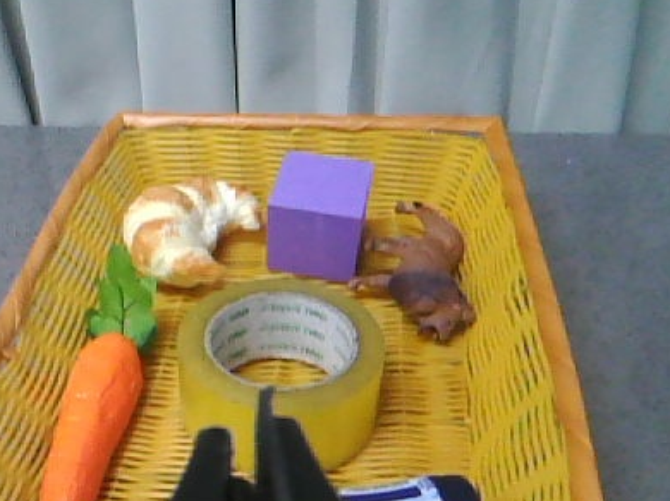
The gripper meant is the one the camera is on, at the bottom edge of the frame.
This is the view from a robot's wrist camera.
Where does the toy carrot at x=105, y=381 sit laterally compared with the fingertips?

left by 74 mm

How far past the fingertips, in the pointing direction, is the yellow woven basket at x=487, y=407?

296 mm

Measure how far the tape at x=287, y=319 is from the gripper's fingertips.

372 mm

How far past the fingertips, in the pointing direction, is the toy carrot at x=105, y=381?

299 mm

Which direction, left or right, aligns the end effector with the yellow woven basket at x=487, y=407?

right

